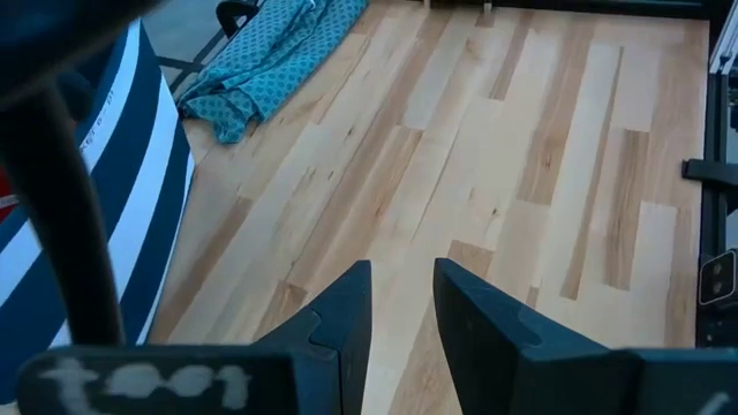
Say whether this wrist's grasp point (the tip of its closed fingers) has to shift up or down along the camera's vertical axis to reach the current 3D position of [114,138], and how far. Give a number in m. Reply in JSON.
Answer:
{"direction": "up", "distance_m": 0.081}

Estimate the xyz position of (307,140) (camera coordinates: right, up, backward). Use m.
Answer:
(-0.094, 0.105, -0.550)

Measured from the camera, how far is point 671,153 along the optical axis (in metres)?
0.43

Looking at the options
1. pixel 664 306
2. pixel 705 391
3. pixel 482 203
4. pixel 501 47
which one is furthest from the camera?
pixel 501 47

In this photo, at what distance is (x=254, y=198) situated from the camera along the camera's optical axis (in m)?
0.51

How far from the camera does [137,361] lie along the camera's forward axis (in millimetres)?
35

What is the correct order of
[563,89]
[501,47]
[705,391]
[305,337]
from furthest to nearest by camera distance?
1. [501,47]
2. [563,89]
3. [305,337]
4. [705,391]

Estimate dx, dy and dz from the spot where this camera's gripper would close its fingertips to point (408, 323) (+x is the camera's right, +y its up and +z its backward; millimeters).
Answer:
(29, -98, -280)

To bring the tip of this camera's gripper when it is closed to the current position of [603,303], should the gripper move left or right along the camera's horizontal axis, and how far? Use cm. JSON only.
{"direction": "right", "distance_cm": 21.9}

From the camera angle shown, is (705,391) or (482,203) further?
(482,203)

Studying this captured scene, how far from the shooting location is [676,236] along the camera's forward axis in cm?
38.5

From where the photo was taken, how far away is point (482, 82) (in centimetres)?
54.8

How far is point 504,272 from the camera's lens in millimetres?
398

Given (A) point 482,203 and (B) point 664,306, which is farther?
(A) point 482,203

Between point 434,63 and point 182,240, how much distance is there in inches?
17.83

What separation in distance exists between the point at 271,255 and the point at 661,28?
64.1cm

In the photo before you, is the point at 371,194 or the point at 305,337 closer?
the point at 305,337

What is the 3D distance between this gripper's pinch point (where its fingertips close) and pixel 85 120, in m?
0.29

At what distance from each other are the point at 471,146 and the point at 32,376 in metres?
0.49

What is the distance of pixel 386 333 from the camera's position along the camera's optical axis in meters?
0.39

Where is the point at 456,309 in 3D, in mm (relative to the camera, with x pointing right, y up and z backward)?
(19, -23, -86)

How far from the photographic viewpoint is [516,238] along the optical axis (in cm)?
41.5

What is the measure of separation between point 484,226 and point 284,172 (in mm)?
280

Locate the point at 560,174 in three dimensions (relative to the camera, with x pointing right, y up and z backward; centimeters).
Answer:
(22.8, 4.4, -44.7)

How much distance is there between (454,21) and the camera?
2.074 ft

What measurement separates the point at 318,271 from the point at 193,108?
343 millimetres

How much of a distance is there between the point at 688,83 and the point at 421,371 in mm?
503
